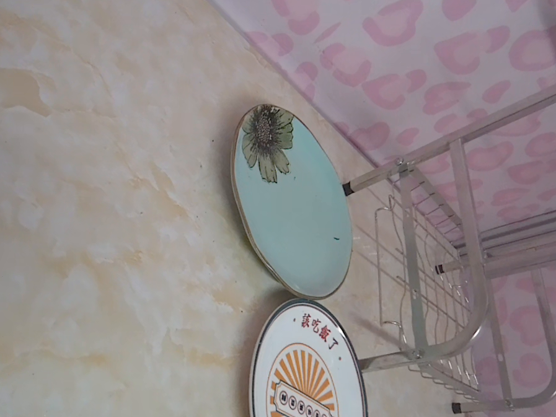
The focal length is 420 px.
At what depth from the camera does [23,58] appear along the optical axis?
0.901ft

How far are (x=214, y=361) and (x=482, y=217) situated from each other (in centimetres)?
73.3

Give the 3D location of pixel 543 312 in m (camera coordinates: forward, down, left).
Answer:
(0.648, 0.149, -0.392)

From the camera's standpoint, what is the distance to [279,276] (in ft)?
1.25

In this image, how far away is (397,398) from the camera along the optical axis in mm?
531

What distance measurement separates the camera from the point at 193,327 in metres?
0.31

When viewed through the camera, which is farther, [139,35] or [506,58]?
[506,58]

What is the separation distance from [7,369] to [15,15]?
218mm

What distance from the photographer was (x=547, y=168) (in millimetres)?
767

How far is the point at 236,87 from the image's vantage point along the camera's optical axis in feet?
1.51

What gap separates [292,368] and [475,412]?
468 mm

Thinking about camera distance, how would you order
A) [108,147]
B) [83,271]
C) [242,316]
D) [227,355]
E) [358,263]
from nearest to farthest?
[83,271], [108,147], [227,355], [242,316], [358,263]

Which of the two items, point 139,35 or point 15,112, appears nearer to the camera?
point 15,112

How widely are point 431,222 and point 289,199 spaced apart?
0.46 metres

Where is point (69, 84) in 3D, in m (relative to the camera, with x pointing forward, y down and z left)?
(0.297, -0.081, 0.150)

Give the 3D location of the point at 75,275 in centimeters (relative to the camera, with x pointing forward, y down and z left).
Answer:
(25.2, 4.0, 13.0)

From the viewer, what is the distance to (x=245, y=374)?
13.34 inches

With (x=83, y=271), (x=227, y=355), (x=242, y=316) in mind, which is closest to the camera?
(x=83, y=271)

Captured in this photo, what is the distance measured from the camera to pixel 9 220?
232mm

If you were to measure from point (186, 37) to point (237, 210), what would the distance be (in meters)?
0.17

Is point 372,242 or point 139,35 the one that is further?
point 372,242

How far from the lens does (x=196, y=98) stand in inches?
15.92

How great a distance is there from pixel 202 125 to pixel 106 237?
157 mm
